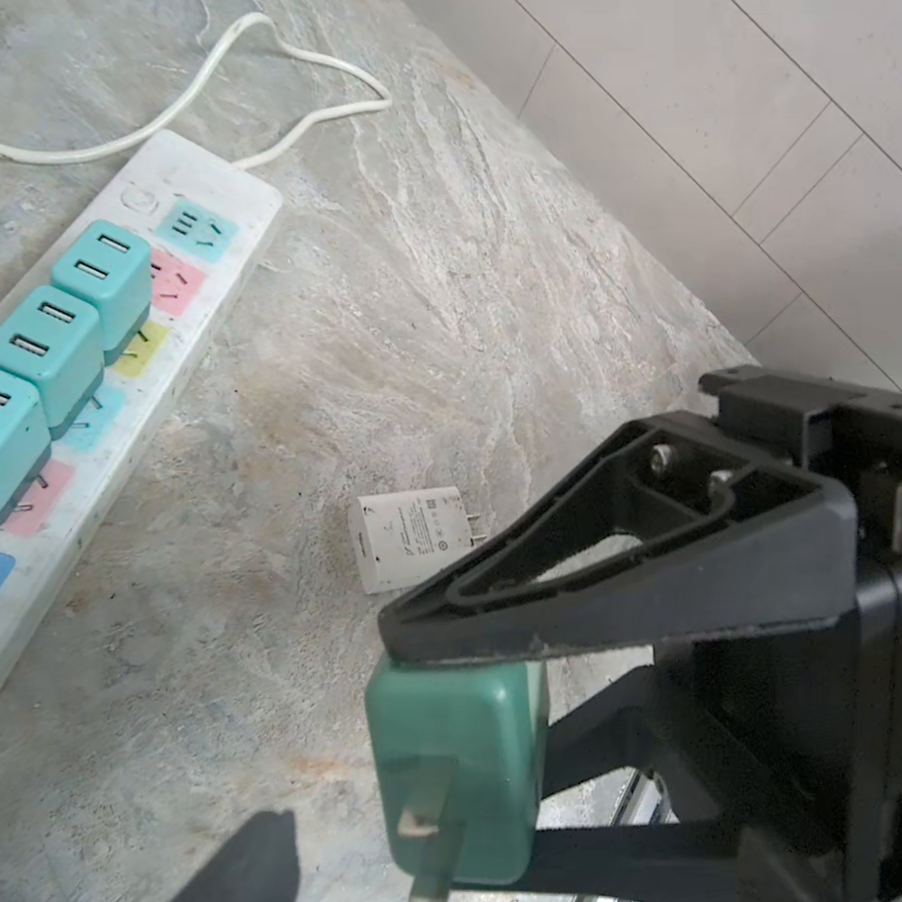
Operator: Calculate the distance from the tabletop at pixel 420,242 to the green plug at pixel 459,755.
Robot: 423 millimetres.
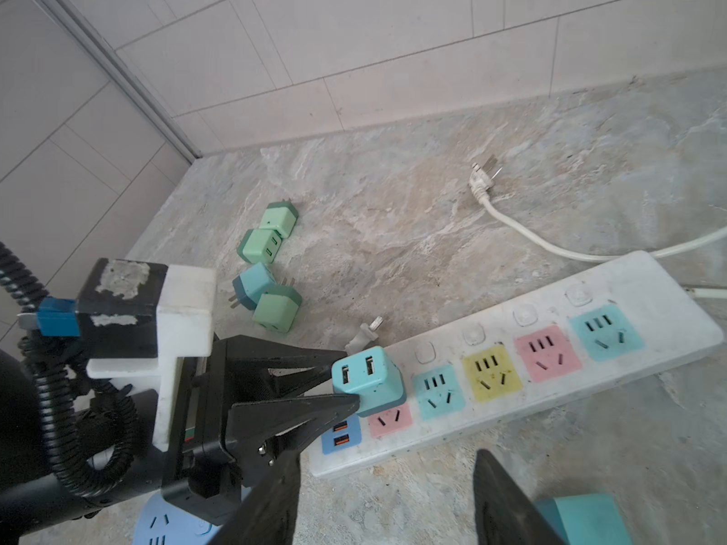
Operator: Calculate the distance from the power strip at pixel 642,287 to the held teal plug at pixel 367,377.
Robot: 215 millimetres.
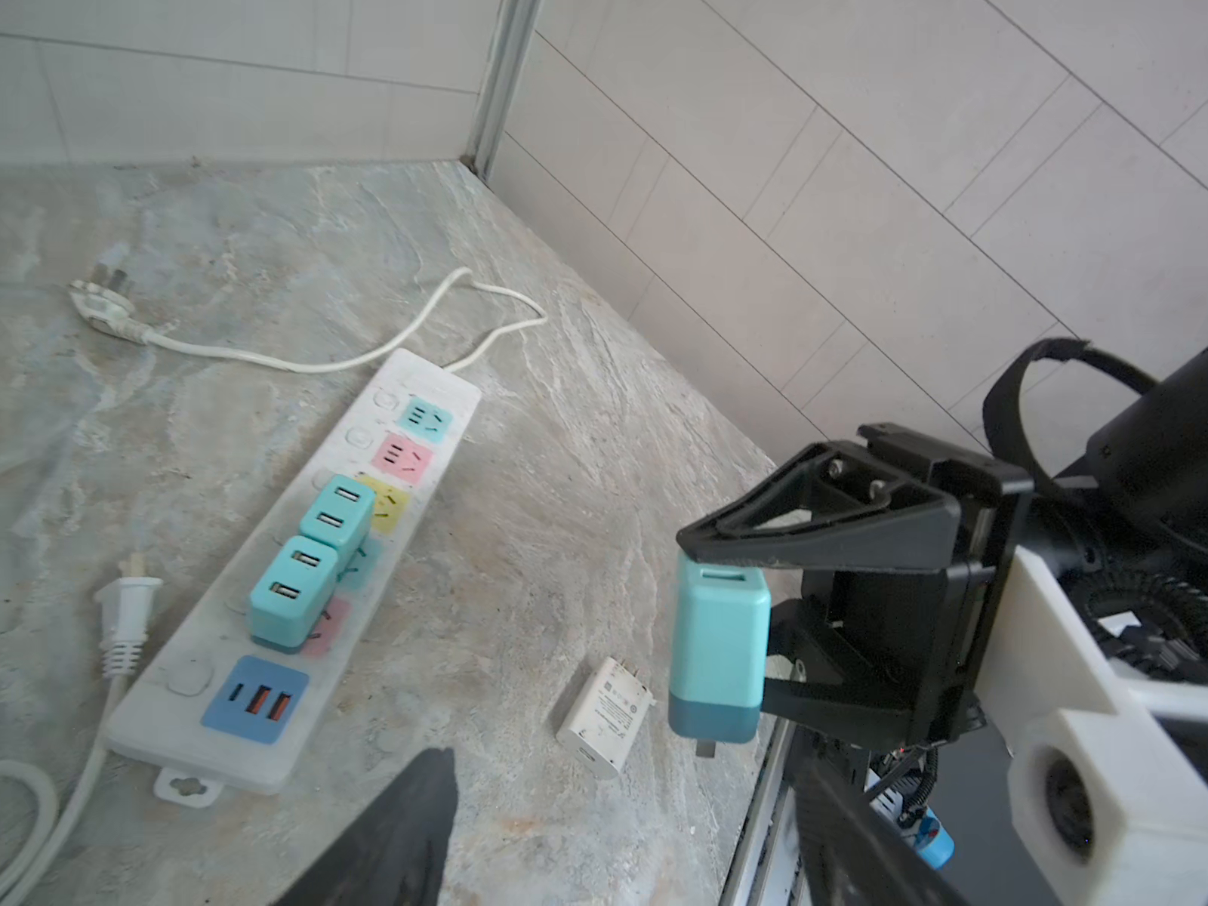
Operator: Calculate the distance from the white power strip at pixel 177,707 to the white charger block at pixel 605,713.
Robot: 228 millimetres.
